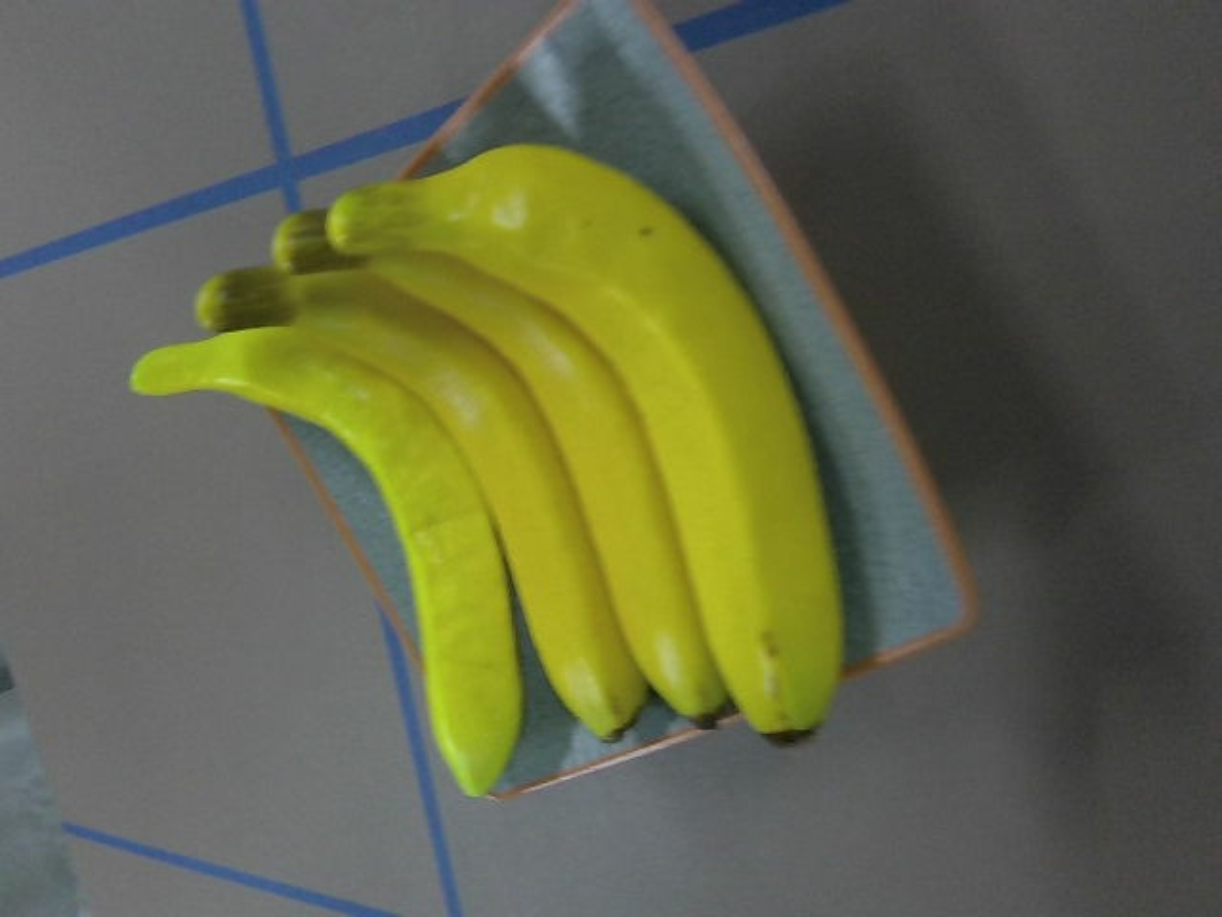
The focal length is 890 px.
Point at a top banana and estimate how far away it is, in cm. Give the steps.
Pixel: (548, 220)
Opposite edges: (454, 169), (839, 609)
Apparent span = sqrt((839 - 454)^2 + (609 - 169)^2) = 585 px
Physical span: about 16.4 cm
Depth = focal length * physical span / apparent span = 890 * 16.4 / 585 = 25.0 cm
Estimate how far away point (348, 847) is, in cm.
51.3
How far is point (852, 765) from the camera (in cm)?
34.0
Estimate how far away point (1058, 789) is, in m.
0.305
